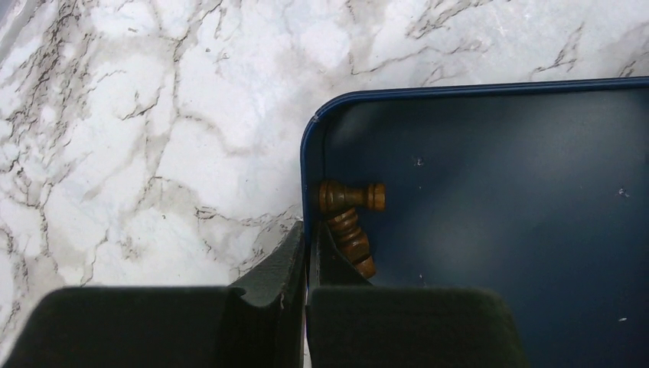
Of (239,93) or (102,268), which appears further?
(102,268)

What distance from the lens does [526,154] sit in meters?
0.152

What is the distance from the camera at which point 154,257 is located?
0.208m

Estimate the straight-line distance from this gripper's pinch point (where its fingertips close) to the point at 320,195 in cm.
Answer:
1.7

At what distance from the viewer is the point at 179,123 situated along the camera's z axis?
18.9cm

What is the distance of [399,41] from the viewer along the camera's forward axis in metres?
0.160

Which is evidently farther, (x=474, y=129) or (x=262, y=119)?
(x=262, y=119)

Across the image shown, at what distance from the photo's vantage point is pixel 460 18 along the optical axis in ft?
0.503

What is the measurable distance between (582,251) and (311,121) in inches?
5.61

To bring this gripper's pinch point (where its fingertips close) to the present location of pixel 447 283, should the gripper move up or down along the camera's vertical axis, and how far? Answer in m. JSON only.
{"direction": "down", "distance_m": 0.031}

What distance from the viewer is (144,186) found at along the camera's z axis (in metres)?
0.200

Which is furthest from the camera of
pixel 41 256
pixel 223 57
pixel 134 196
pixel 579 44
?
pixel 41 256

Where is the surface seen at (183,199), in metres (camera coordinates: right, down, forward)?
(-0.086, 0.007, 0.197)

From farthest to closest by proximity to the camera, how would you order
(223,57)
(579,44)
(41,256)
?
(41,256) > (223,57) > (579,44)

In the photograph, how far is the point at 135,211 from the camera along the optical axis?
0.672 ft

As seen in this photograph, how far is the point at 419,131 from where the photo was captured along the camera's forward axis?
0.516 ft

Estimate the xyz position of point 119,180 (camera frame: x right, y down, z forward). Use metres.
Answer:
(-0.129, -0.005, 0.203)

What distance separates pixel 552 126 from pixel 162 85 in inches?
7.91

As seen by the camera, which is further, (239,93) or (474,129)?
(239,93)

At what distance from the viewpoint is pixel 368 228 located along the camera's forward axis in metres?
0.171

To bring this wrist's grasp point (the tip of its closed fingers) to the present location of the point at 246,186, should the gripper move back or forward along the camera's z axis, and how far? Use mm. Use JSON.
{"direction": "forward", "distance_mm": 39}

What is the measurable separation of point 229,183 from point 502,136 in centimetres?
14.3

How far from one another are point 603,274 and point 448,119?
10.6 centimetres

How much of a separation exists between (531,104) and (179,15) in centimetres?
18.3

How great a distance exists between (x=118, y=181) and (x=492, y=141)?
213 mm

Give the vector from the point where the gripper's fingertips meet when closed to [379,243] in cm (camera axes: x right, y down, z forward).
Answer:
(3.4, 1.0, 2.3)

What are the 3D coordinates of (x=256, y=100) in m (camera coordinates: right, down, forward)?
(-0.038, -0.047, 0.178)
